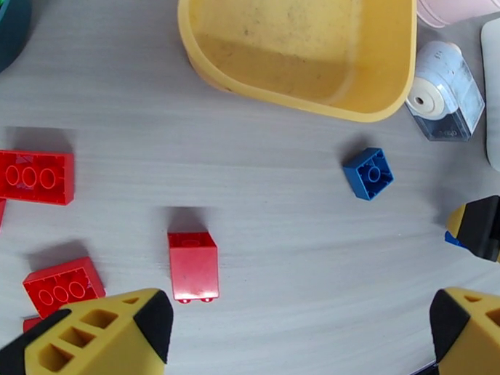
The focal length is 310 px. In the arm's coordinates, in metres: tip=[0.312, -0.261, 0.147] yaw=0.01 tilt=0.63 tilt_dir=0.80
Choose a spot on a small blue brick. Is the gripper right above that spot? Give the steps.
Small blue brick: pixel (368, 171)
Where the gripper would land: (206, 227)
Gap right in the image ≈ 0.127 m
Gap up in the image ≈ 0.040 m
Image right, in the arm's axes = (cos(yaw), sin(yaw)) = (cos(0.01), sin(0.01)) = (1.000, 0.010)
Image up, in the arm's axes = (-sin(yaw), cos(yaw)) = (-0.010, 1.000)
Move = gap right × image right + gap up × image up = 0.127 × (1.000, 0.010) + 0.040 × (-0.010, 1.000) = (0.127, 0.041) m
Goal = tip + move = (0.312, -0.261) + (0.127, 0.041) = (0.439, -0.220) m
Distance to move = √(0.127² + 0.041²) = 0.133 m
Lined up (within 0.02 m)? 0.133 ≥ 0.02, so no
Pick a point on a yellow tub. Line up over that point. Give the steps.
Yellow tub: pixel (311, 32)
Where the gripper would land: (206, 227)
Gap right in the image ≈ 0.081 m
Gap up in the image ≈ 0.153 m
Image right, in the arm's axes = (cos(yaw), sin(yaw)) = (cos(0.01), sin(0.01)) = (1.000, 0.010)
Image up, in the arm's axes = (-sin(yaw), cos(yaw)) = (-0.010, 1.000)
Move = gap right × image right + gap up × image up = 0.081 × (1.000, 0.010) + 0.153 × (-0.010, 1.000) = (0.079, 0.154) m
Goal = tip + move = (0.312, -0.261) + (0.079, 0.154) = (0.391, -0.107) m
Distance to move = √(0.079² + 0.154²) = 0.173 m
Lined up to begin with (within 0.02 m)? 0.173 ≥ 0.02, so no
